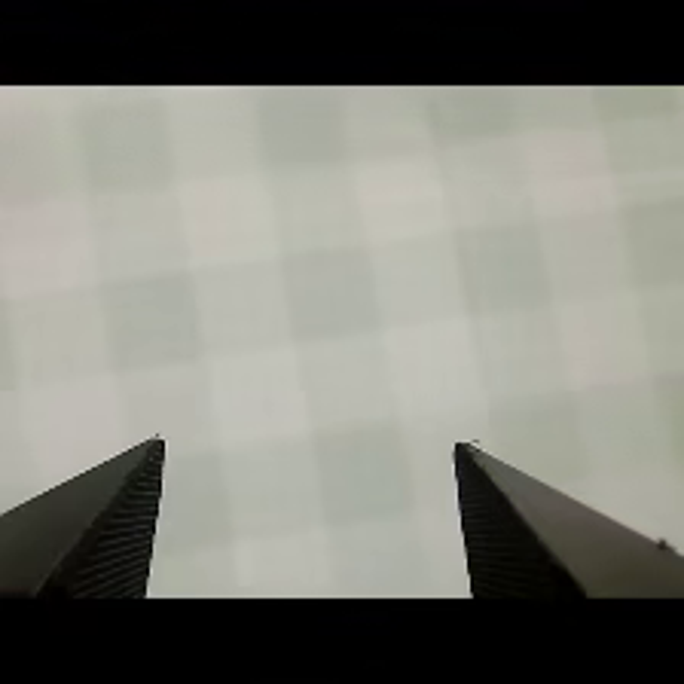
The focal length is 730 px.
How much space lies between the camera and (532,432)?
32.2cm

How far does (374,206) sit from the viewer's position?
327 millimetres

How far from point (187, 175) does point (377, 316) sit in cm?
10.4

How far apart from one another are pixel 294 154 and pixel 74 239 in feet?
0.339

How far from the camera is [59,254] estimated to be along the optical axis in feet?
1.041

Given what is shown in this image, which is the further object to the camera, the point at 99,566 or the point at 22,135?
the point at 22,135

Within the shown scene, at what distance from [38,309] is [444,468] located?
0.188 metres

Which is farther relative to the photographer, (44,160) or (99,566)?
(44,160)

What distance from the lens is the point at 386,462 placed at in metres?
0.318

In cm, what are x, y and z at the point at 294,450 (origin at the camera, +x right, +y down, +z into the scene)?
(-1.0, 4.2, 31.6)

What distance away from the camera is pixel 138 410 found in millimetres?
314

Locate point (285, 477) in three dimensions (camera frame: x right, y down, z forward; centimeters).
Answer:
(-1.4, 5.3, 31.5)

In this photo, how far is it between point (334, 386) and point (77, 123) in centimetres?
16.1

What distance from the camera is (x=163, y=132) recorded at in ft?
1.063

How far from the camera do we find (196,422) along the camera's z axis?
1.033 ft

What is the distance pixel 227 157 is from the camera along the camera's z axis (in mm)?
325

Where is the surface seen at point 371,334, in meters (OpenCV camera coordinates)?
(0.023, -0.009, 0.322)

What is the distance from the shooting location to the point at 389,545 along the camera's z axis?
31.5cm

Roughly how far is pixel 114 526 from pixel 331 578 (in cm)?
23.0

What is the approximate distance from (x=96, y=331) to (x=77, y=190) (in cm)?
6.2

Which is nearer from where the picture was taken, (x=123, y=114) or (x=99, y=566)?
(x=99, y=566)
